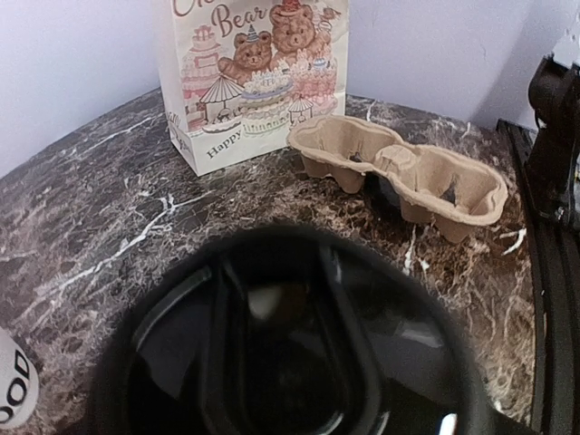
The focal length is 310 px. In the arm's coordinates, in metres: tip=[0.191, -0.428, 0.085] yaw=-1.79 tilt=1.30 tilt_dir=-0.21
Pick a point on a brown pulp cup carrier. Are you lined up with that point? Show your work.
Brown pulp cup carrier: at (444, 188)
Going straight down, the gripper lands at: (291, 428)
Offset right in the picture ≈ 0.155 m
Offset up in the picture ≈ 0.195 m
Picture right, in the arm's axes = (cos(yaw), sin(yaw)) = (cos(-1.79), sin(-1.79)) = (-0.217, -0.976)
Picture up, in the arm's axes = (-sin(yaw), cos(yaw)) = (0.976, -0.217)
Move = offset right × picture right + offset up × picture up = 0.155 × (-0.217, -0.976) + 0.195 × (0.976, -0.217) = (0.157, -0.194) m
Goal = tip + move = (0.191, -0.428) + (0.157, -0.194) = (0.348, -0.622) m
Distance to move = √(0.157² + (-0.194)²) = 0.250 m
Lined up (within 0.02 m)? 0.250 ≥ 0.02, so no
